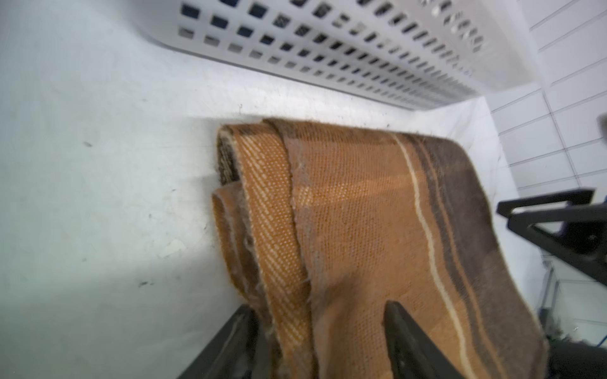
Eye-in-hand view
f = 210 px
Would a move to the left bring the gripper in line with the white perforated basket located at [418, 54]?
no

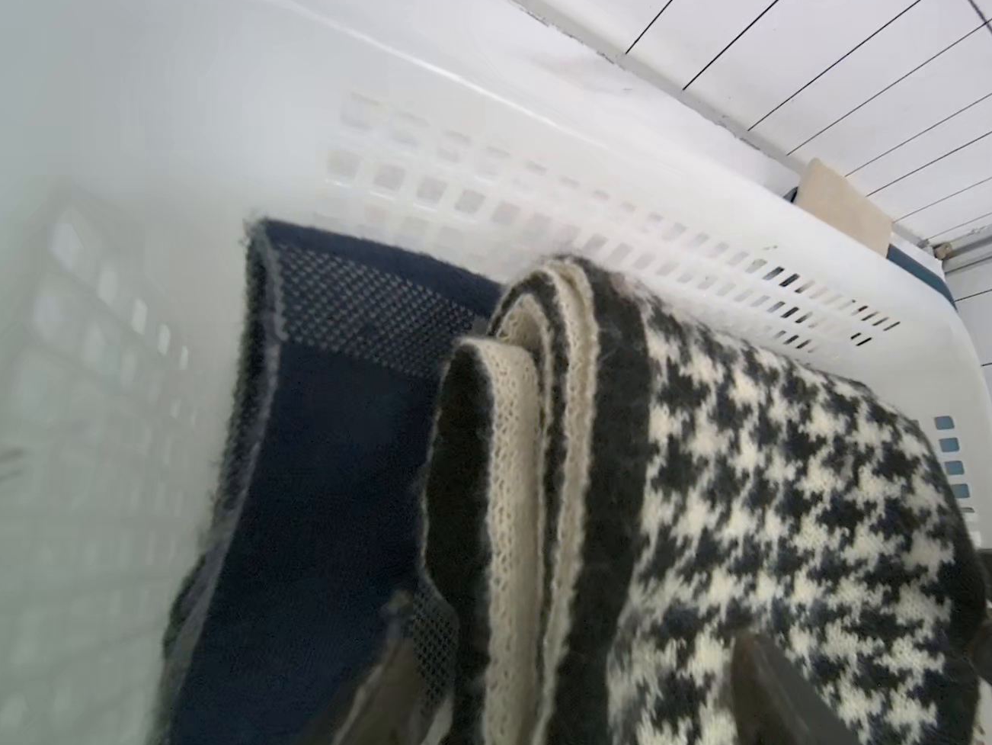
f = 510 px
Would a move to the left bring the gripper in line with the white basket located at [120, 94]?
yes

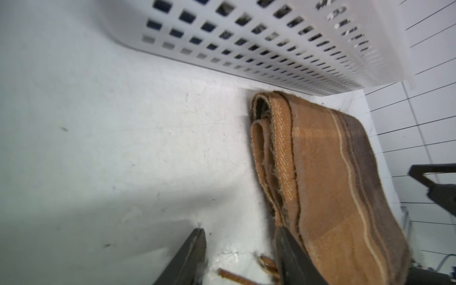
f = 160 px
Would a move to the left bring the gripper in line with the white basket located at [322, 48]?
no

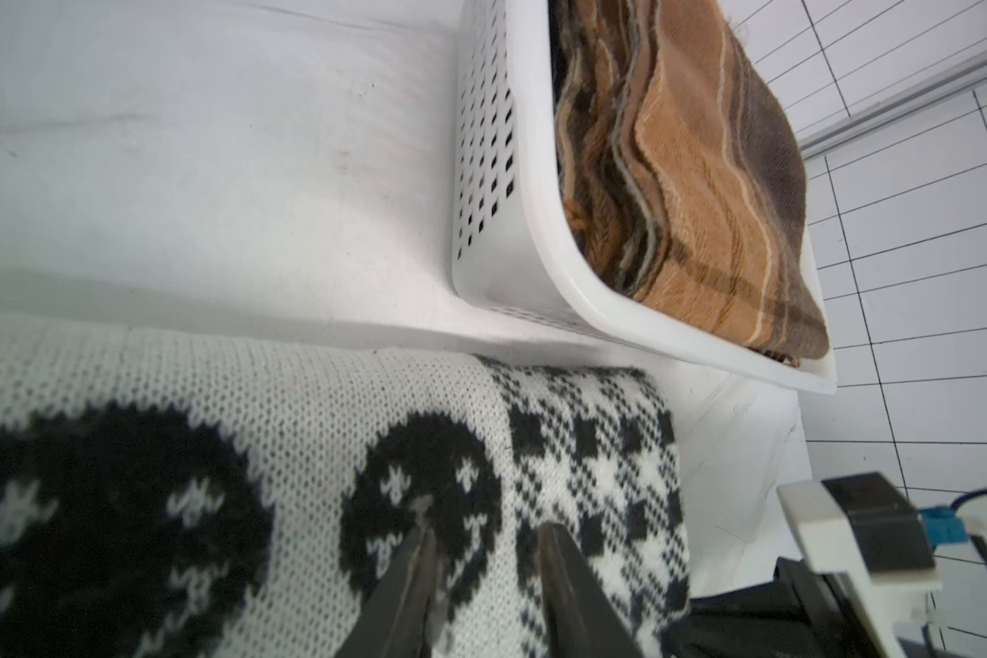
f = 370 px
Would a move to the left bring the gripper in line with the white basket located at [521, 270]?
no

